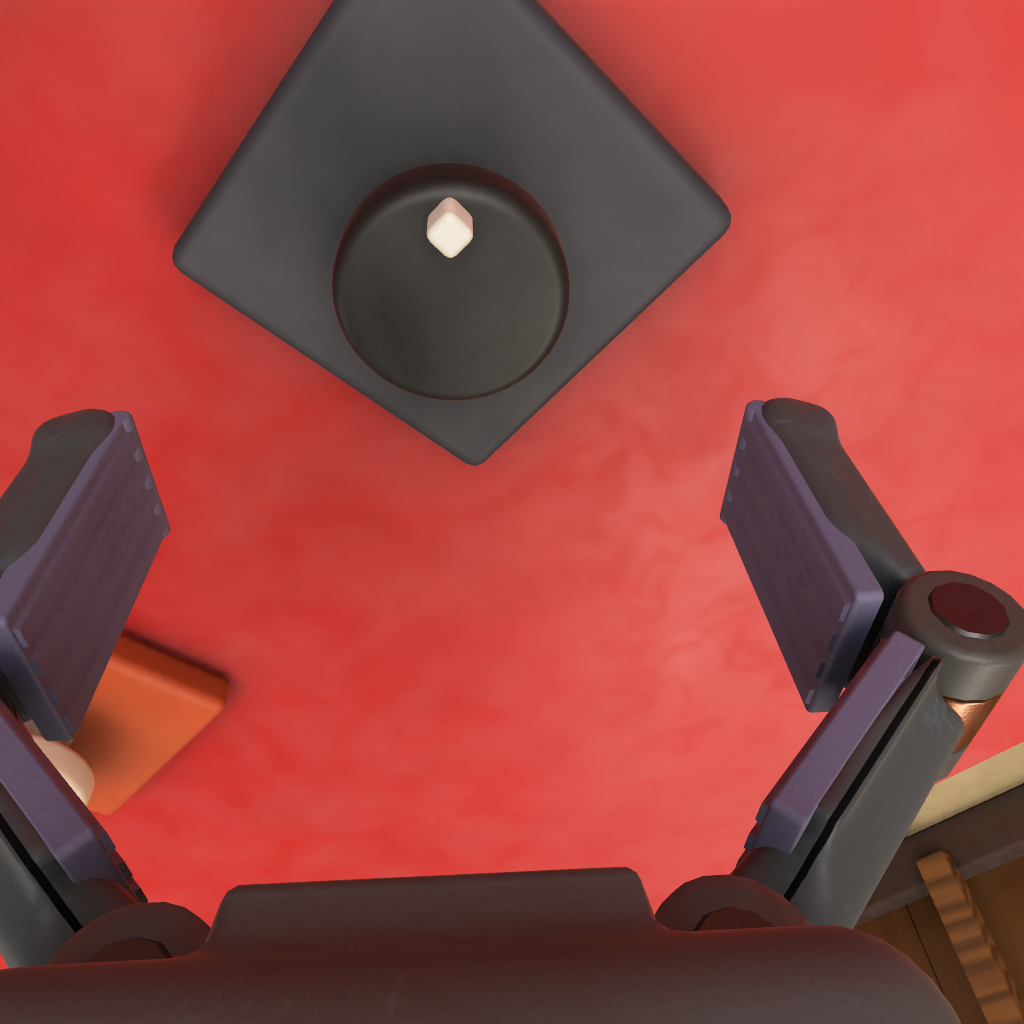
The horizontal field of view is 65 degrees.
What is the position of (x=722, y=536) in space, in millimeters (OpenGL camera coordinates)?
(82, -9, -313)

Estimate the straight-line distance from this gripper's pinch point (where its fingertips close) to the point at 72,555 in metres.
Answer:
0.057

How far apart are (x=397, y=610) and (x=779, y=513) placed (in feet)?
0.757

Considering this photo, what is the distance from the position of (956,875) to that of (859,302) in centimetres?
206.6

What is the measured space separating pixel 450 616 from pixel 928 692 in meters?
0.255

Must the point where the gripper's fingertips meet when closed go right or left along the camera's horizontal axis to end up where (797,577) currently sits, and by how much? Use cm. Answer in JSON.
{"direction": "right", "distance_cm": 5.0}

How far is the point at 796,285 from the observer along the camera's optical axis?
247 millimetres

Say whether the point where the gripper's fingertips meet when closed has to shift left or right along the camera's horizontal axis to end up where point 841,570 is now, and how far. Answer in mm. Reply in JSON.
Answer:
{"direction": "right", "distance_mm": 52}

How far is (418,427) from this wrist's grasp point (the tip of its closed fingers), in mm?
119

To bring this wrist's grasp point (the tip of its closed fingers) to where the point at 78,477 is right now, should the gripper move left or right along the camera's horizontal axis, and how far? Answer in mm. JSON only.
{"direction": "left", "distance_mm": 49}

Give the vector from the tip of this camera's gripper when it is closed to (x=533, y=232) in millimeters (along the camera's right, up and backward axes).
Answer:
(16, 53, -42)

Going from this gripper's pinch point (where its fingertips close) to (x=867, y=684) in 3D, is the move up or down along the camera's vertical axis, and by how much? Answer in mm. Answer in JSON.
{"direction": "down", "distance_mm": 27}

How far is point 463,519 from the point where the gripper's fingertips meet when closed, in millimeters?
165

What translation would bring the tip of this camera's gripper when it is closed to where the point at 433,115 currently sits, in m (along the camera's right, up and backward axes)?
(-0.008, 0.087, -0.058)

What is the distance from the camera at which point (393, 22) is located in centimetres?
18.1

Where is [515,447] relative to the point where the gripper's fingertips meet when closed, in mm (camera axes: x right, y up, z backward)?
(12, 14, -144)

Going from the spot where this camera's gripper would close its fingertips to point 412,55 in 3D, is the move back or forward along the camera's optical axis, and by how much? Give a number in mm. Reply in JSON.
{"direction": "forward", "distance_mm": 50}

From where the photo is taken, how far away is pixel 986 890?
194.8 centimetres

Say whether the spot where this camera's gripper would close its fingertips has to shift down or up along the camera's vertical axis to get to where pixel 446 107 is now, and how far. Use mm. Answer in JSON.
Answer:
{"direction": "up", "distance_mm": 88}

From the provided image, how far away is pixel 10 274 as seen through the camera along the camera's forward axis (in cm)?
23.2
